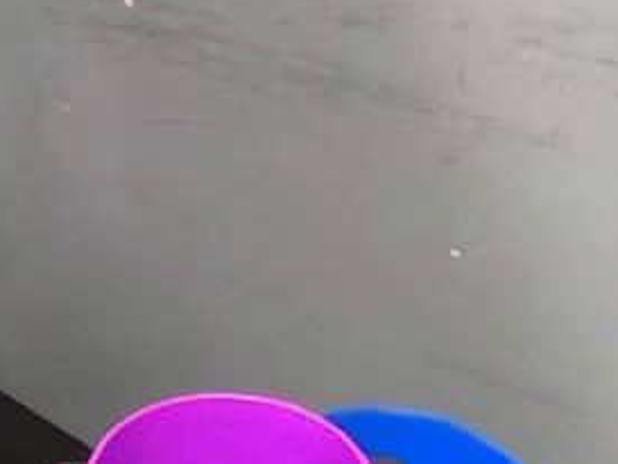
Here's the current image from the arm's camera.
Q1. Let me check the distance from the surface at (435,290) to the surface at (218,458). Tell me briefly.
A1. Roughly 53 centimeters in a straight line.

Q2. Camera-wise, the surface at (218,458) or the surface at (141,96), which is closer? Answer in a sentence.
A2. It's the surface at (218,458).

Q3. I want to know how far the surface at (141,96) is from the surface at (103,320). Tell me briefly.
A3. 26 centimeters or so.

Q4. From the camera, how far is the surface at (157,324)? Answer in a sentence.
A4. It's about 86 centimeters away.

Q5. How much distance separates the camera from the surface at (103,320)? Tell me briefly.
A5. Estimated at 91 centimeters.

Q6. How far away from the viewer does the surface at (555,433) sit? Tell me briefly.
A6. About 67 centimeters from the camera.

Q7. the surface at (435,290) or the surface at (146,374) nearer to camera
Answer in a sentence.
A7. The surface at (435,290) is in front.

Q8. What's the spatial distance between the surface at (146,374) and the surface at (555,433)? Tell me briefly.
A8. Approximately 40 centimeters.

